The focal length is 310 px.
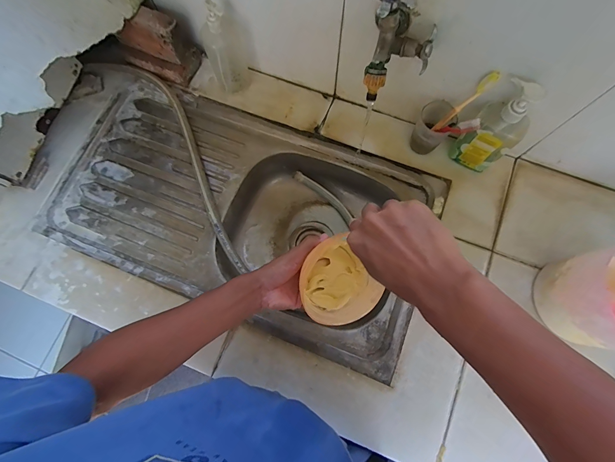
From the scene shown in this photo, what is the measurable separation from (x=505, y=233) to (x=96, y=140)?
86.1 centimetres

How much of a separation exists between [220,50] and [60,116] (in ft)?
1.240

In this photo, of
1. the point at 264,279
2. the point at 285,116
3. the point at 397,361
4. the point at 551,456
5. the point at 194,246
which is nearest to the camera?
the point at 551,456

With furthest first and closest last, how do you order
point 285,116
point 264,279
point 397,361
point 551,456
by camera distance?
point 285,116 > point 397,361 > point 264,279 > point 551,456

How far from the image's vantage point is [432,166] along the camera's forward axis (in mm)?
638

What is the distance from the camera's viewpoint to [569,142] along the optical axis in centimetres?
55.5

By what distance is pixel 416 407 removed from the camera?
51.8 centimetres

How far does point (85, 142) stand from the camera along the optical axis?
0.652 m

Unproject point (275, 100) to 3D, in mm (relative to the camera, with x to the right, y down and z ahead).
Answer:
(-70, -286, 672)

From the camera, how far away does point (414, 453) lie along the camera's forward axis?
50.1 cm

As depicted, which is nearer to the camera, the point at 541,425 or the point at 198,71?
the point at 541,425

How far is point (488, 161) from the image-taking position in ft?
1.884

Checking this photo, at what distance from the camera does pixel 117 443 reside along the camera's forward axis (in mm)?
267

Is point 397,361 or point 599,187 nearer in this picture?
point 397,361

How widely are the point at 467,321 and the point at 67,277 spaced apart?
67.9cm

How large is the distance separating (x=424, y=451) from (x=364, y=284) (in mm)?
305

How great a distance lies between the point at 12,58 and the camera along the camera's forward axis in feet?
1.436

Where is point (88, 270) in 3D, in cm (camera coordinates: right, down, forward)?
(-41.9, 7.6, 58.9)

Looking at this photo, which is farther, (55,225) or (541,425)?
(55,225)

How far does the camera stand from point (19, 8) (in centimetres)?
43.2

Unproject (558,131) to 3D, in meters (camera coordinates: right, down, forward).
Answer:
(0.440, -0.174, 0.540)

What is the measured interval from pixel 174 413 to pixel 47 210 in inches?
21.15

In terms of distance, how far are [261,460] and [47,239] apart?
577 millimetres
